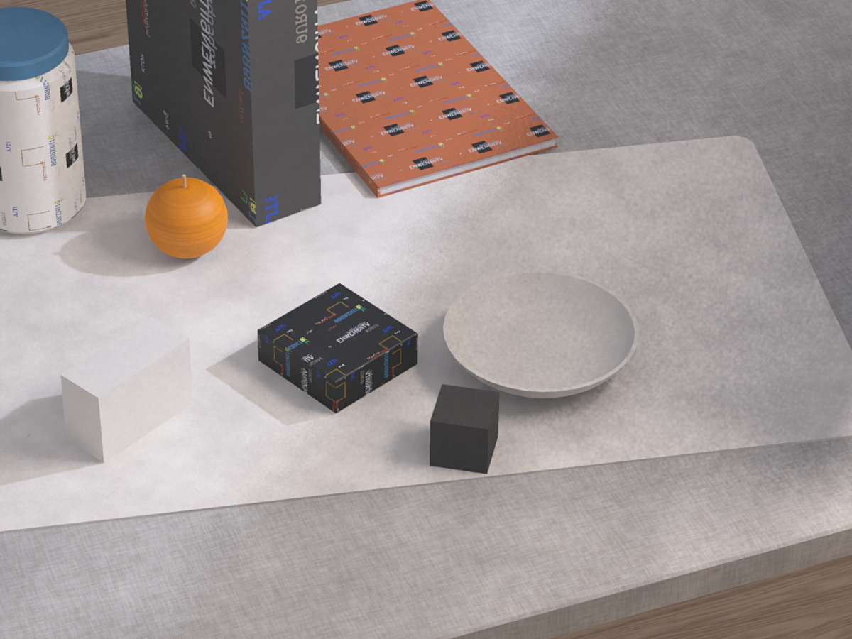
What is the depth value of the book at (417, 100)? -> 2.18 m
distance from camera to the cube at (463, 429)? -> 1.83 m
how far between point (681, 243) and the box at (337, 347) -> 0.30 m
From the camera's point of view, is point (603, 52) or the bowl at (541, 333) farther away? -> Point (603, 52)
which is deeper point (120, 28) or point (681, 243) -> Point (120, 28)
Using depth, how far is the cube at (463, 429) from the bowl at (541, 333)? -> 0.16 m
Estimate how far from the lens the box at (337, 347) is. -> 1.91 m
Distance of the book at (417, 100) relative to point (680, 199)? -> 0.23 m
